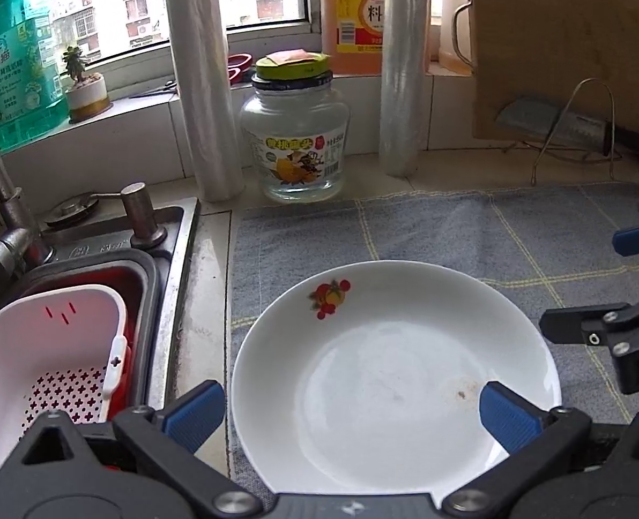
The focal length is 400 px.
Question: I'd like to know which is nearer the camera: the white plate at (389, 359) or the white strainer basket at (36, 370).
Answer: It looks like the white plate is nearer.

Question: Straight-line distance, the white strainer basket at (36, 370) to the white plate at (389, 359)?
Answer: Best guess: 0.370 m.

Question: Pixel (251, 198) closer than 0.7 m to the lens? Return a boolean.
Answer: true

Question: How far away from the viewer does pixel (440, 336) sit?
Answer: Somewhere near 0.265 m.

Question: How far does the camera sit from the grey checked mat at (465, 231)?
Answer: Looks like 0.361 m.

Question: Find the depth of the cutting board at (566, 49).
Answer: Close to 0.384 m.

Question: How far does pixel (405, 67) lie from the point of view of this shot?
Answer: Looks like 0.392 m.

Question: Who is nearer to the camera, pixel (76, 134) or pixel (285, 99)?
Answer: That's pixel (285, 99).

